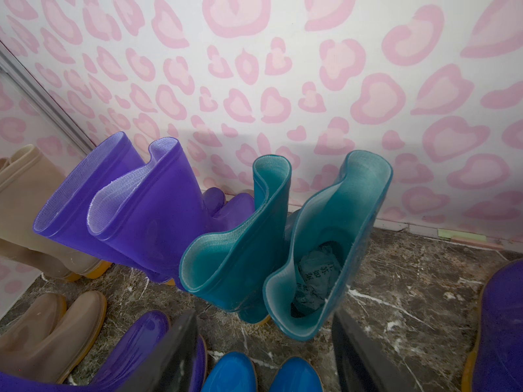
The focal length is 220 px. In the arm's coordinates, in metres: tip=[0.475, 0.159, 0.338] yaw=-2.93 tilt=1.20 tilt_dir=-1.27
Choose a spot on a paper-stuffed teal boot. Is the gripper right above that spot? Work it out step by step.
Paper-stuffed teal boot: pixel (305, 289)
Where the gripper would land: (307, 379)
Error right in the picture ≈ 0.012 m
Error up in the picture ≈ 0.090 m
Picture right, in the arm's axes = (cos(yaw), sin(yaw)) = (cos(-2.93), sin(-2.93)) = (-0.978, -0.210)
Picture up, in the arm's axes = (-sin(yaw), cos(yaw)) = (0.210, -0.978)
Move = error right * picture right + error up * picture up = 0.012 * (-0.978, -0.210) + 0.090 * (0.210, -0.978) = (0.007, -0.091) m
New position = tip + move = (0.475, 0.159) + (0.007, -0.091) = (0.482, 0.068) m
Length of the move = sqrt(0.007^2 + (-0.091)^2) = 0.091 m
Lined up (within 0.02 m)? 0.091 >= 0.02, so no
